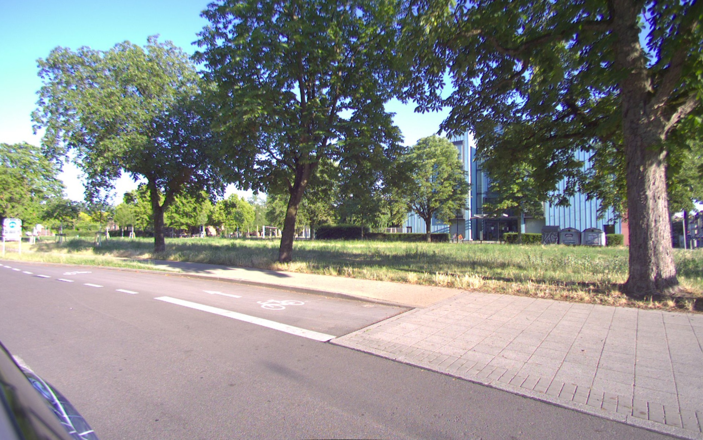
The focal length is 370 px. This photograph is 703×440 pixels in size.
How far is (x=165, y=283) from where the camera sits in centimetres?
1010

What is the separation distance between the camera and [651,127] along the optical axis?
642 cm

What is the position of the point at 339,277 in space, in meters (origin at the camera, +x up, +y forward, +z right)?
(-1.55, 9.91, -0.18)

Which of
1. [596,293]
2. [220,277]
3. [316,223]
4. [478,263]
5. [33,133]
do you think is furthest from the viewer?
[316,223]

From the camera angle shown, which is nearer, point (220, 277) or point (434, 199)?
point (220, 277)

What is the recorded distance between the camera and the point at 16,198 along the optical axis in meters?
42.1

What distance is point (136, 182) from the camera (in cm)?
1869

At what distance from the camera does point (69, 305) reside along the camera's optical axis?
7278 millimetres

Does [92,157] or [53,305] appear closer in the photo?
[53,305]

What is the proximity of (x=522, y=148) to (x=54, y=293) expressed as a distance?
43.1ft

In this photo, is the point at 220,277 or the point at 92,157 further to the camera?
the point at 92,157

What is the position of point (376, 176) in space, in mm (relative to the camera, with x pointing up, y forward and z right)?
(1543, 13891, 1172)

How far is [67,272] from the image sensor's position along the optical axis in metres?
13.7

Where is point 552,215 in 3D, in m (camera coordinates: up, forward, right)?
(0.40, 42.06, 23.73)

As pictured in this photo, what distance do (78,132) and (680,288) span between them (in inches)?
826

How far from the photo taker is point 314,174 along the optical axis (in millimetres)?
14914

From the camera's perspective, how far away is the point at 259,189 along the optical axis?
1326 cm

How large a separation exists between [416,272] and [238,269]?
620 centimetres

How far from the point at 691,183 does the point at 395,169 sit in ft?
26.4

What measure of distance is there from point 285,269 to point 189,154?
925 cm

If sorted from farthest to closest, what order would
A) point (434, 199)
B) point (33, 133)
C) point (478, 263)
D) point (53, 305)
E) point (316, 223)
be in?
point (316, 223) → point (434, 199) → point (33, 133) → point (478, 263) → point (53, 305)

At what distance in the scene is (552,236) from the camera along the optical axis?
98.7ft

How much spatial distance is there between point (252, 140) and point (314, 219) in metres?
30.7
